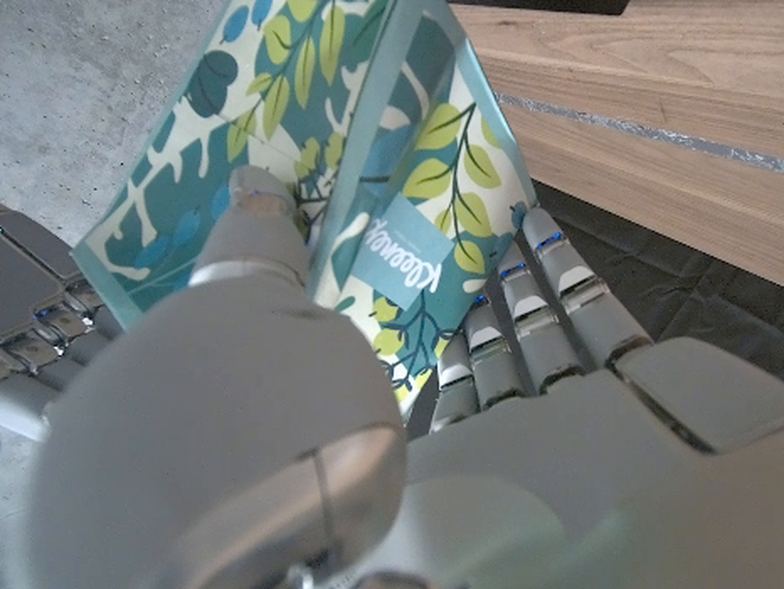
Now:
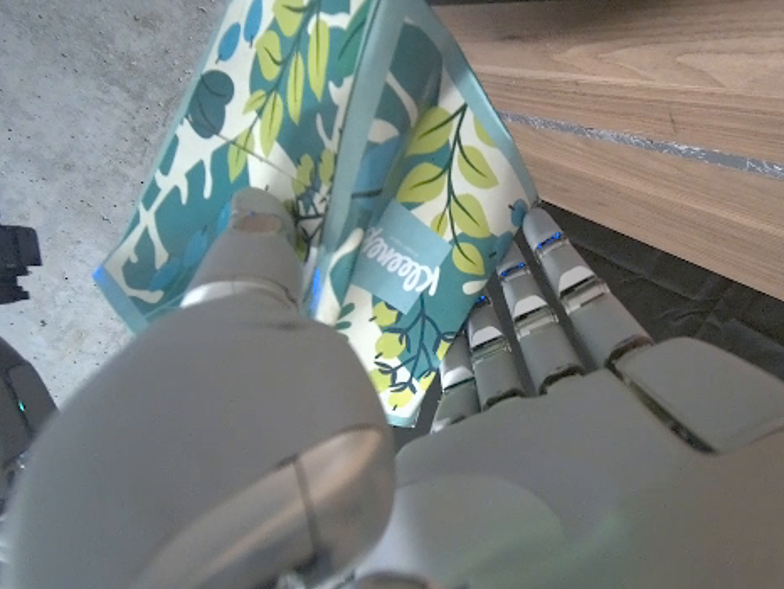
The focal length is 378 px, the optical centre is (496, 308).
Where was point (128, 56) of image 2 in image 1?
[99, 30]
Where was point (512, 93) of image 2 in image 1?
[505, 75]
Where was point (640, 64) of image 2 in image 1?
[633, 57]
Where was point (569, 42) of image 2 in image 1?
[565, 32]
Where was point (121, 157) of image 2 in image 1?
[99, 138]
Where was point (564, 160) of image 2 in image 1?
[555, 142]
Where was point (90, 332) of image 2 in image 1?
hidden
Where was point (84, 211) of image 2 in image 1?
[64, 195]
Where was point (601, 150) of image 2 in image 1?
[593, 134]
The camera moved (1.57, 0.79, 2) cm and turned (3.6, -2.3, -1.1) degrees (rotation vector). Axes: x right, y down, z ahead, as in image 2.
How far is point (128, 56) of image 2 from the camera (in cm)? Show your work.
Same point in image 1: (99, 30)
Lens distortion: small, but non-square pixels can throw off triangulation
Depth by eye ≈ 64.4 cm
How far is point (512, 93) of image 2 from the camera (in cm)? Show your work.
Same point in image 1: (505, 75)
Lens distortion: small, but non-square pixels can throw off triangulation
Depth by eye ≈ 47.7 cm
